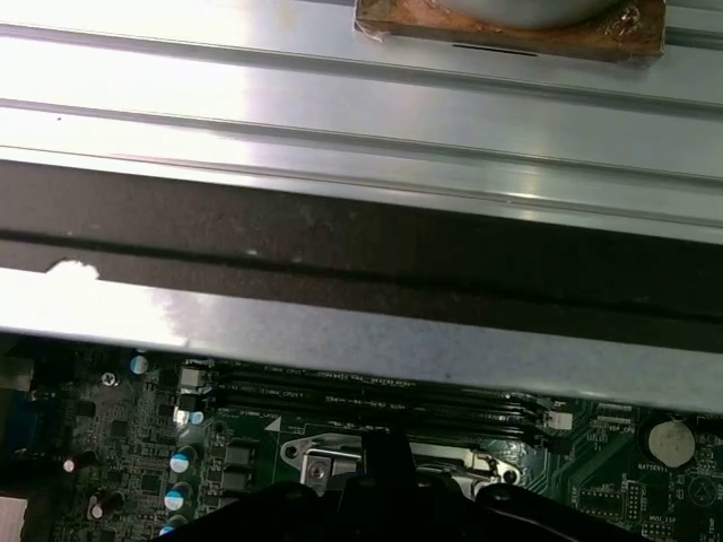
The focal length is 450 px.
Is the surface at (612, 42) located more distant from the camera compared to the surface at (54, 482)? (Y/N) Y
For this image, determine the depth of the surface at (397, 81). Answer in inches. 9.1
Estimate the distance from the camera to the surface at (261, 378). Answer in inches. 7.6
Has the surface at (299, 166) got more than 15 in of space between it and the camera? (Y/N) N
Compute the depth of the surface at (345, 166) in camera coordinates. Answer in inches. 9.0
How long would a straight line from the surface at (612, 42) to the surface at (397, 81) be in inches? 4.4
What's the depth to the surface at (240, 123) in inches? 9.0
